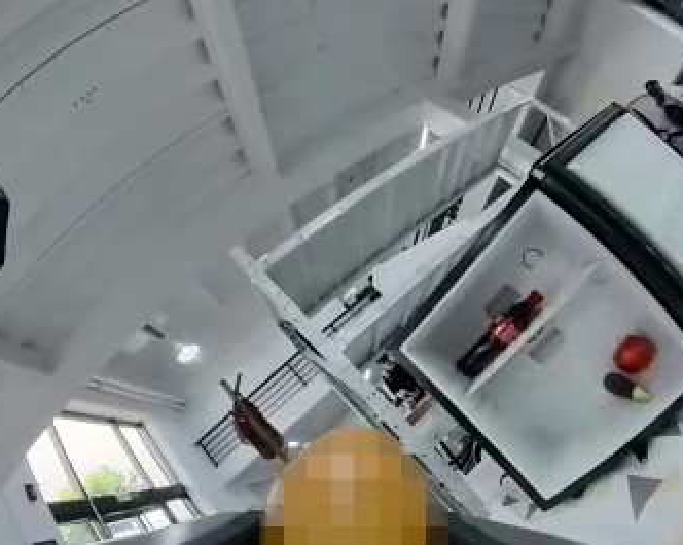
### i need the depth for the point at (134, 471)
~3.99 m

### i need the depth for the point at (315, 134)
~2.31 m

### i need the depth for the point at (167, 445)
~5.13 m

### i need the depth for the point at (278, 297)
~1.05 m

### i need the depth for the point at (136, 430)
~5.01 m

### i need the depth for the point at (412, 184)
~1.53 m

